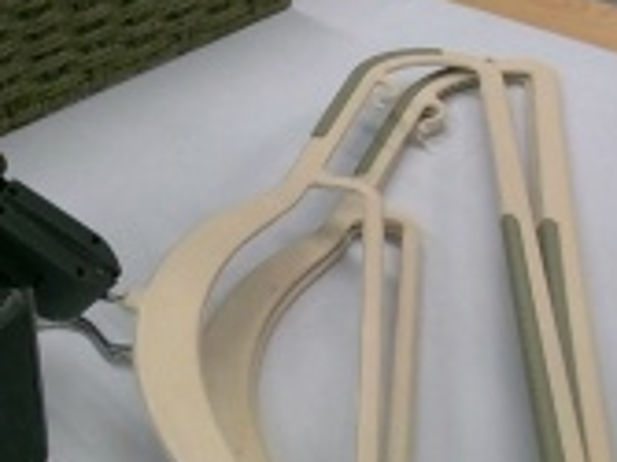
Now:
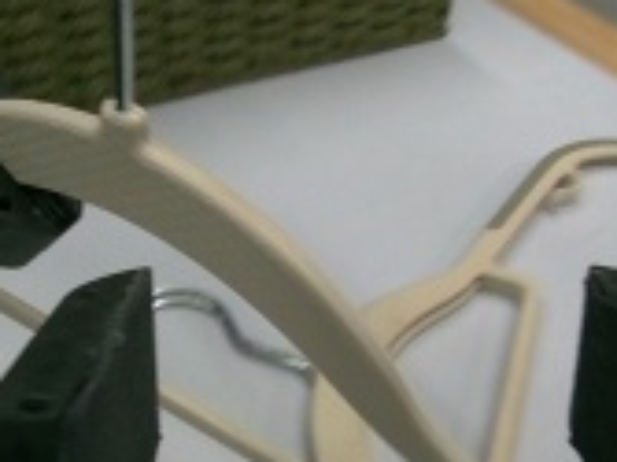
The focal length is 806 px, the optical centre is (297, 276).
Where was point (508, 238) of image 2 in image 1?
[379, 179]
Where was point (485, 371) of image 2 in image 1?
[375, 318]
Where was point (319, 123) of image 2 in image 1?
[170, 117]
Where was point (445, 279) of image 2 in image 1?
[317, 235]
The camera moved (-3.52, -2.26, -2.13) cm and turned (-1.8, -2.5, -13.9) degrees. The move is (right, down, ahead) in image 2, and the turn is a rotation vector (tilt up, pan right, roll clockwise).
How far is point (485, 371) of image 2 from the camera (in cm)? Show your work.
In image 1: (375, 318)
Lens distortion: small
Without the rotation = (375, 318) rotated by (1.8, 2.5, 13.9) degrees = (401, 315)
Disparity in x = 401 - 485 = -84 px
Pixels from centre = 401 - 297 = 104 px
Depth = (focal length * move right - pixels from centre * move ahead) / disparity = (806 * (-3.52) - 104 * (-2.13)) / (-84) = (-2837.12 - (-221.52)) / (-84) = -2615.6 / (-84) = 31.1 cm
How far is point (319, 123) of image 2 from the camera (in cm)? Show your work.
In image 1: (170, 117)
Lens distortion: small
Without the rotation = (170, 117) rotated by (1.8, 2.5, 13.9) degrees = (250, 70)
Disparity in x = 250 - 319 = -69 px
Pixels from centre = 250 - 297 = -47 px
Depth = (focal length * move right - pixels from centre * move ahead) / disparity = (806 * (-3.52) - (-47) * (-2.13)) / (-69) = (-2837.12 - 100.11) / (-69) = -2937.23 / (-69) = 42.6 cm
